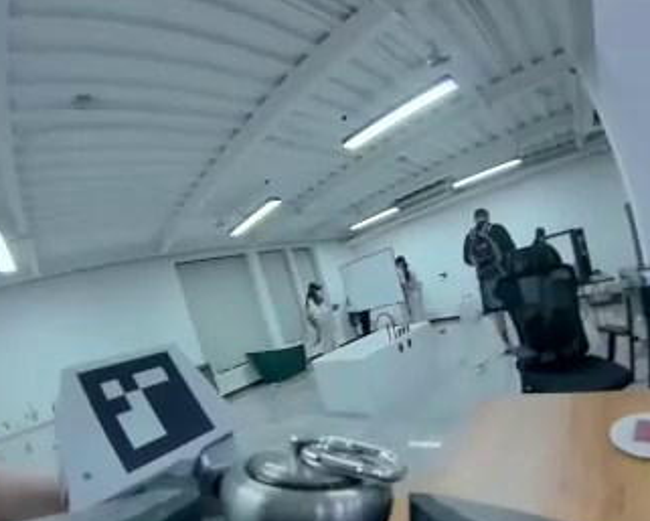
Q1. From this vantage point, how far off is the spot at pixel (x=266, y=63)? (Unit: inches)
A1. That's 89.8 inches.

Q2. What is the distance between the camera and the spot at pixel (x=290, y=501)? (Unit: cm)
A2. It's roughly 5.8 centimeters from the lens.

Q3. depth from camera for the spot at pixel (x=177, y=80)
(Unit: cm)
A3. Somewhere near 206.9 centimeters.

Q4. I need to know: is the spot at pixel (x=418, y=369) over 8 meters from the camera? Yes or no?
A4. no

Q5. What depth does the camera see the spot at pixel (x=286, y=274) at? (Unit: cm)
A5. The depth is 555.4 centimeters.

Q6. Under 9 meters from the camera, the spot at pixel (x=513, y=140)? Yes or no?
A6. yes

